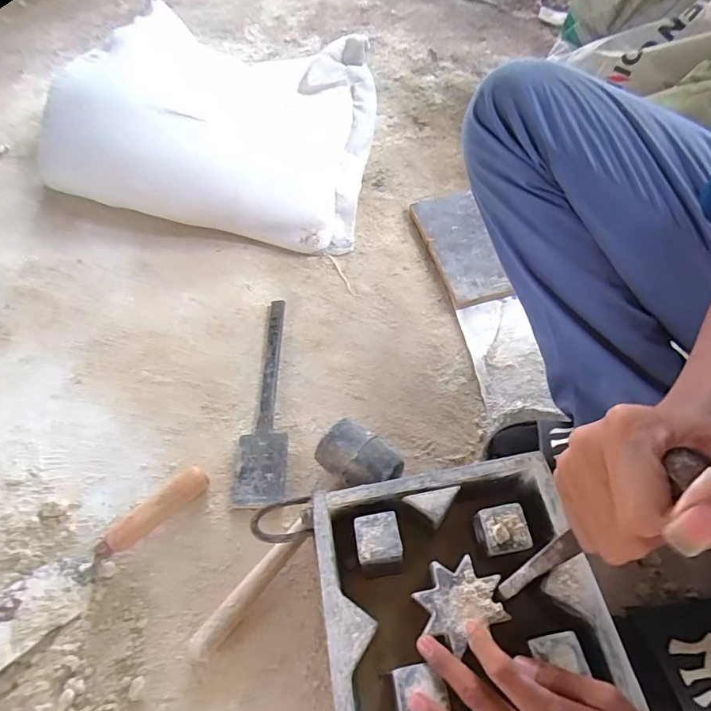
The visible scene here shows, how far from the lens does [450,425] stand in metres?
0.604

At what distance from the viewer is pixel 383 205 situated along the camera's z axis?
859mm

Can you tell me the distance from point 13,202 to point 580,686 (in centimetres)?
118.0

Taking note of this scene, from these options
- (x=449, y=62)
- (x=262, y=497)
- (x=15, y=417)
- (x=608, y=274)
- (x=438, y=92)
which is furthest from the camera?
(x=449, y=62)

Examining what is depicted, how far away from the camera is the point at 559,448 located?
0.504 meters

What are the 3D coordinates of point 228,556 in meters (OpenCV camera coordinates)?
(-0.148, 0.236, 0.537)

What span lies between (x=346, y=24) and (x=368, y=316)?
1200 millimetres

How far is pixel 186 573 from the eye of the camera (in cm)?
53.3

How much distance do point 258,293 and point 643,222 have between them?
549mm

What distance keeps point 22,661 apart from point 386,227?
30.41 inches

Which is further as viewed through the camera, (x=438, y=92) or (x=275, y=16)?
(x=275, y=16)

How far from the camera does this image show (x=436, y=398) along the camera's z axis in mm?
625

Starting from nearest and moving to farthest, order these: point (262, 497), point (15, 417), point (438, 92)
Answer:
point (262, 497)
point (15, 417)
point (438, 92)

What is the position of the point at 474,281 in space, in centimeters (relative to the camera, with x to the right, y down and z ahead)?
(18.9, -11.8, 71.3)

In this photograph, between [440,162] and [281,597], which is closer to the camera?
[281,597]

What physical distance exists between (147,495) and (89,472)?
9.3 cm

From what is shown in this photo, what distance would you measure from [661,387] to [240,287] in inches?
24.22

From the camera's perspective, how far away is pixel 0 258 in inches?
33.29

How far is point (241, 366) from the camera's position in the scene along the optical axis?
681mm

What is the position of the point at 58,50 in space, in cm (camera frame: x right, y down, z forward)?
(-78.5, -81.0, 123.2)

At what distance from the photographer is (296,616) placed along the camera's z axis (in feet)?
1.634

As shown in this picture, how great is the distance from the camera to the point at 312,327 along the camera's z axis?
0.705 metres

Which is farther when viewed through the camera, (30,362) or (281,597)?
(30,362)
